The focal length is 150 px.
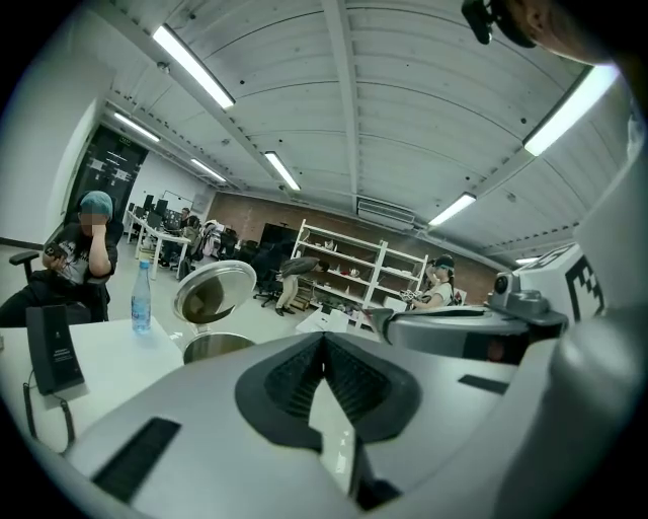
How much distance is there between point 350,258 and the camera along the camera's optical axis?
336.8 cm

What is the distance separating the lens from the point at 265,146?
2.44 m

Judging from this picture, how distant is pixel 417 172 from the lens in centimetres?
197.4

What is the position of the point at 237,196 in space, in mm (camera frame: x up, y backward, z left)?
(2148, -4659, 2926)

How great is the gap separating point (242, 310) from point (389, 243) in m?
3.63

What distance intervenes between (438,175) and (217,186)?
615.1 cm

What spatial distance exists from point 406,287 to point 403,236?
4.333 feet

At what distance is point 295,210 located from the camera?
426.5 cm

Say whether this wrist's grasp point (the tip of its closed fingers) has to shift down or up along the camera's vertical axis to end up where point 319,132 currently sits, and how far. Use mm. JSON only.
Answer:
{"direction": "up", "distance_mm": 1868}

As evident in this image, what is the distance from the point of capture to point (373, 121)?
1401 mm

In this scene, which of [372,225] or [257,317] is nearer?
[257,317]

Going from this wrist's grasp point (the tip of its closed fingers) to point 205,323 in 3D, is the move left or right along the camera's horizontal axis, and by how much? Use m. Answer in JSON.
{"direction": "left", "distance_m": 0.202}

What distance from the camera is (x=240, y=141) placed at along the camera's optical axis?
7.037 ft

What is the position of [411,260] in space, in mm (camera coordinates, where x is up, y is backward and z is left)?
(-34, -3380, -2135)

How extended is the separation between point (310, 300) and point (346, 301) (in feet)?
2.92

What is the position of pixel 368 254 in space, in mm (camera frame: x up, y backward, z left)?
(93, -3783, -1148)

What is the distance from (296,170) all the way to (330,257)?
225.3 cm

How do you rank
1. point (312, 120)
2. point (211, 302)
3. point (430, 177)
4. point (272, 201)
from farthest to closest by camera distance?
point (272, 201) > point (430, 177) > point (312, 120) > point (211, 302)

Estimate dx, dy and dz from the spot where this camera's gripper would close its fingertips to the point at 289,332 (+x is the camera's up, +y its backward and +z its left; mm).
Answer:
(-1065, -2031, 512)

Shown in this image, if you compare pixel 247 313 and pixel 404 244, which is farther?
pixel 404 244

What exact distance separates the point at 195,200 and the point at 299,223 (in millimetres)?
3729

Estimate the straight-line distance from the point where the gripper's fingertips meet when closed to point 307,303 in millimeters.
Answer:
3331

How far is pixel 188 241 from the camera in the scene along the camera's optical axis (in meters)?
2.18

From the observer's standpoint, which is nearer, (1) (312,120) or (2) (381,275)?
(1) (312,120)

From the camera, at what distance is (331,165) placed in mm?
2595

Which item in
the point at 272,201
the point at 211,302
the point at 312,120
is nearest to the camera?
the point at 211,302

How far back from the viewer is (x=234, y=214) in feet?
15.09
